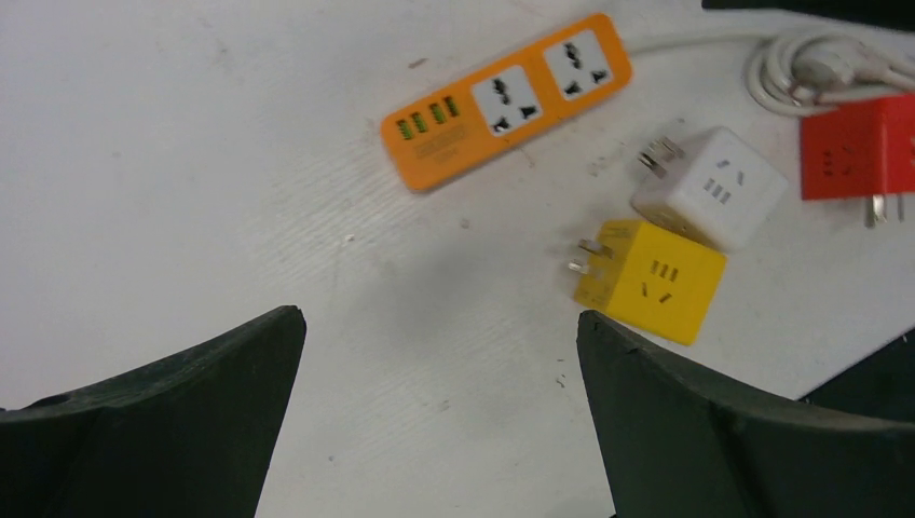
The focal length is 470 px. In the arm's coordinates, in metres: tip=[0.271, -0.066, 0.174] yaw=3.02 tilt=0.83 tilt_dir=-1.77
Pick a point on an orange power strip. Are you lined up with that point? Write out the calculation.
Orange power strip: at (544, 83)
Spot straight below the gripper: (428, 274)
Gap right in the image ~ 0.069 m
Gap up in the image ~ 0.119 m
Image right, in the arm's axes = (cos(yaw), sin(yaw)) = (cos(3.02), sin(3.02)) = (-0.993, 0.121)
Image up, in the arm's axes = (-sin(yaw), cos(yaw)) = (-0.121, -0.993)
Move = gap right * image right + gap up * image up = 0.069 * (-0.993, 0.121) + 0.119 * (-0.121, -0.993) = (-0.083, -0.110) m
Target = tip + move = (0.271, -0.066) + (-0.083, -0.110) = (0.188, -0.176) m
Length of the move = sqrt((-0.083)**2 + (-0.110)**2) = 0.138 m
Lined up (within 0.02 m)? 0.138 >= 0.02, so no
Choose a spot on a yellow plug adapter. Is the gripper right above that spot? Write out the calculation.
Yellow plug adapter: at (653, 272)
Spot straight below the gripper: (428, 274)
Gap right in the image ~ 0.127 m
Gap up in the image ~ 0.006 m
Image right, in the arm's axes = (cos(yaw), sin(yaw)) = (cos(3.02), sin(3.02)) = (-0.993, 0.121)
Image up, in the arm's axes = (-sin(yaw), cos(yaw)) = (-0.121, -0.993)
Move = gap right * image right + gap up * image up = 0.127 * (-0.993, 0.121) + 0.006 * (-0.121, -0.993) = (-0.127, 0.009) m
Target = tip + move = (0.271, -0.066) + (-0.127, 0.009) = (0.144, -0.057) m
Length of the move = sqrt((-0.127)**2 + 0.009**2) = 0.127 m
Lined up (within 0.02 m)? 0.127 >= 0.02, so no
